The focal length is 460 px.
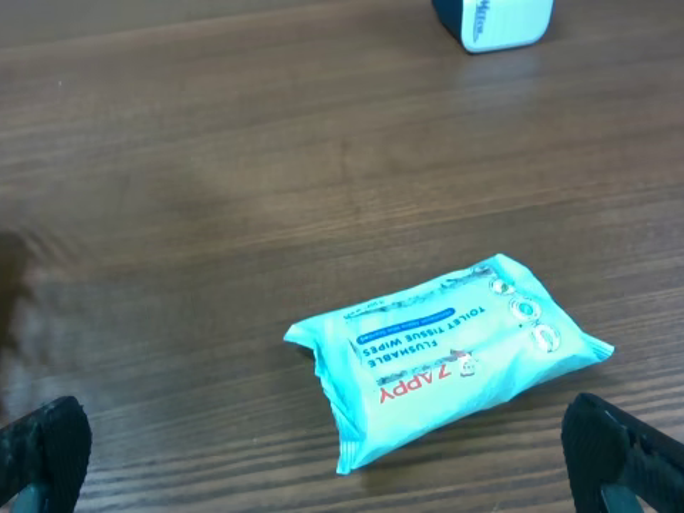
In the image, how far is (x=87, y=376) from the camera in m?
0.245

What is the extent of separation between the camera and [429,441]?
0.215 metres

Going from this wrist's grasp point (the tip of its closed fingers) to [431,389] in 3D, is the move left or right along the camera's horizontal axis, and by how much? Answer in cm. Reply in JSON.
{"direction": "right", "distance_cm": 4.1}

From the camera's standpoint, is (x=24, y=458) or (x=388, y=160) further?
(x=388, y=160)

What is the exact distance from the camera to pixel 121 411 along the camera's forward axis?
0.231m

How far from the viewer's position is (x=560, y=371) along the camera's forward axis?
21.1cm

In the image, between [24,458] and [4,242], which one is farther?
[4,242]

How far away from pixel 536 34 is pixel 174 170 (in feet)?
1.177

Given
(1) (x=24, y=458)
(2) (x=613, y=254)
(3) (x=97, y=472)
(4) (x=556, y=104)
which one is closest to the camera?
(1) (x=24, y=458)

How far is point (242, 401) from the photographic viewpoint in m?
0.232

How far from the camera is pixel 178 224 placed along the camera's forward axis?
0.317 meters

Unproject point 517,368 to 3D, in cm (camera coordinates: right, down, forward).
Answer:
(7.7, 4.9, 20.5)

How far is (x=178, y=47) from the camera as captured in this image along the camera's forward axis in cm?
49.3

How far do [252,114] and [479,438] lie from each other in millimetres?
312

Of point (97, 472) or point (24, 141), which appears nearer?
point (97, 472)

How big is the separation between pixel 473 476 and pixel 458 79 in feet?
1.115

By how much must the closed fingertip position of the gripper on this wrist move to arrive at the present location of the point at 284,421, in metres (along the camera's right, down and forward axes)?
(-0.024, 0.046, 0.129)

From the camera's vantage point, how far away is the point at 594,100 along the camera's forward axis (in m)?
0.389

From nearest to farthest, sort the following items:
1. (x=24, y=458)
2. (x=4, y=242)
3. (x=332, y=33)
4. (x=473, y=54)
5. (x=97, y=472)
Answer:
(x=24, y=458) → (x=97, y=472) → (x=4, y=242) → (x=473, y=54) → (x=332, y=33)

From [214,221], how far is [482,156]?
20.1cm

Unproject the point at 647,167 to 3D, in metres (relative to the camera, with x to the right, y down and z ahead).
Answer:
(0.216, -0.063, 0.331)

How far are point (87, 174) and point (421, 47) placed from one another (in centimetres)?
33.2

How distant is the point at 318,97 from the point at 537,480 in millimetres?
338

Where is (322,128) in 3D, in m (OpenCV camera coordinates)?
(-0.016, -0.105, 0.381)

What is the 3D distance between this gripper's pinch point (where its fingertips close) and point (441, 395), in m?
0.112

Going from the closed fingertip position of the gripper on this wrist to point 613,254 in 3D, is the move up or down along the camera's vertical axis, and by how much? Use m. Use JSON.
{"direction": "up", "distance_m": 0.035}

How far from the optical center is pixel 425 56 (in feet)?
1.482
